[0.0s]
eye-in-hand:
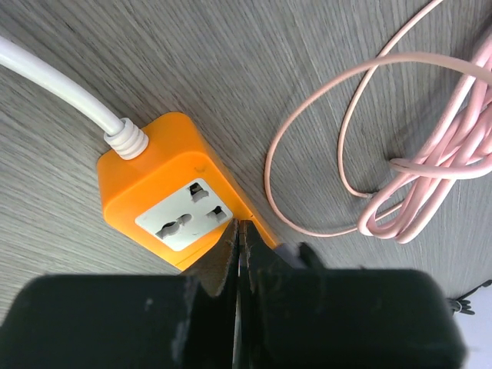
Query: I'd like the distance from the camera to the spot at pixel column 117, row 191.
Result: 109 mm
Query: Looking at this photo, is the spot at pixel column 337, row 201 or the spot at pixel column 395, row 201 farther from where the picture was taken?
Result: the spot at pixel column 395, row 201
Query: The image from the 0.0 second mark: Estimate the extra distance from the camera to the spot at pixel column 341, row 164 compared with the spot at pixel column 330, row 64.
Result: 52 mm
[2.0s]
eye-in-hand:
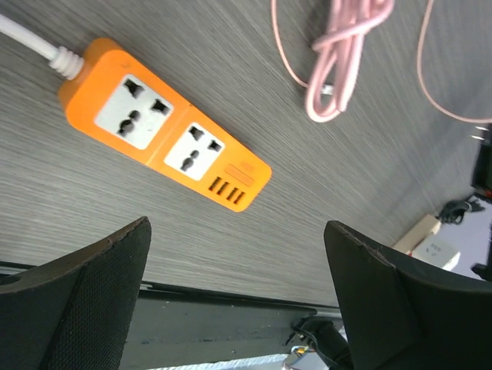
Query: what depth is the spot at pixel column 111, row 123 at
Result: 164 mm
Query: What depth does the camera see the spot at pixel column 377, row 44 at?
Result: 290 mm
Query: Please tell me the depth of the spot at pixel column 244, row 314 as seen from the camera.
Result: 424 mm
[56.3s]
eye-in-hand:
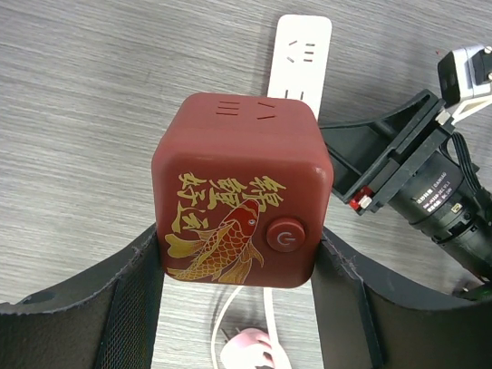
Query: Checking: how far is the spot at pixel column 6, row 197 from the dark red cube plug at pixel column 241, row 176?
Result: 282 mm
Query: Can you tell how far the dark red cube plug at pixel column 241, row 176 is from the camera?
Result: 104 mm
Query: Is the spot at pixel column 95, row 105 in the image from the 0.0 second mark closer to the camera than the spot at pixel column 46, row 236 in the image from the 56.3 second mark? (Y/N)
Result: Y
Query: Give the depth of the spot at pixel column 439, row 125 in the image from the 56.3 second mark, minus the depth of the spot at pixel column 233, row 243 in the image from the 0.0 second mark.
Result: 140 mm
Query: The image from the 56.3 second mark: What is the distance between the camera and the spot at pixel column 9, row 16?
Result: 286 mm
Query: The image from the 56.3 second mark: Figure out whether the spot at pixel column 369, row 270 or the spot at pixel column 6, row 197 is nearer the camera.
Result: the spot at pixel column 369, row 270
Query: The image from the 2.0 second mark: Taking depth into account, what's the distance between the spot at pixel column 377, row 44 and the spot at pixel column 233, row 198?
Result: 205 mm
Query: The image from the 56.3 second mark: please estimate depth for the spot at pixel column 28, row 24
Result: 288 mm
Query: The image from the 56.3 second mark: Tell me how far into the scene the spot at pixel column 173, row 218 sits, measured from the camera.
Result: 111 mm
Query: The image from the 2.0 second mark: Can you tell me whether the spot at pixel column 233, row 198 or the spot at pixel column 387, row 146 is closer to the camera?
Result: the spot at pixel column 233, row 198
